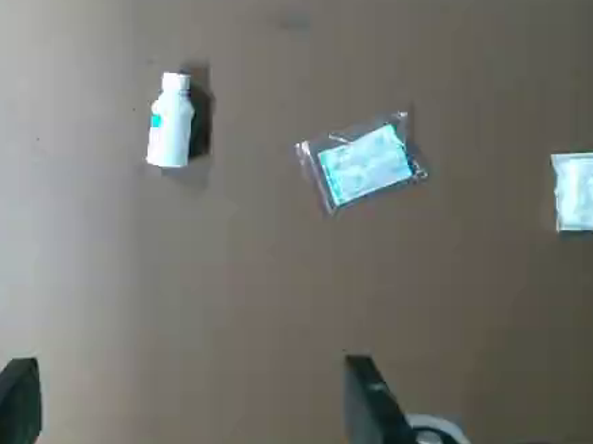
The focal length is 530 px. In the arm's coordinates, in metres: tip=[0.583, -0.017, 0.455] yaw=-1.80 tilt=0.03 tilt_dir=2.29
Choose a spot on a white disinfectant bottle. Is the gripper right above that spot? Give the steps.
White disinfectant bottle: at (173, 108)
Spot straight below the gripper: (226, 170)
Offset right in the image ≈ -0.053 m
Offset up in the image ≈ 0.070 m
Image right, in the arm's axes = (cos(yaw), sin(yaw)) = (cos(-1.80), sin(-1.80)) = (-0.227, -0.974)
Image up, in the arm's axes = (-sin(yaw), cos(yaw)) = (0.974, -0.227)
Move = offset right × image right + offset up × image up = -0.053 × (-0.227, -0.974) + 0.070 × (0.974, -0.227) = (0.080, 0.036) m
Goal = tip + move = (0.583, -0.017) + (0.080, 0.036) = (0.663, 0.019) m
Distance to move = √(0.080² + 0.036²) = 0.088 m
Lined up (within 0.02 m)? 0.088 ≥ 0.02, so no
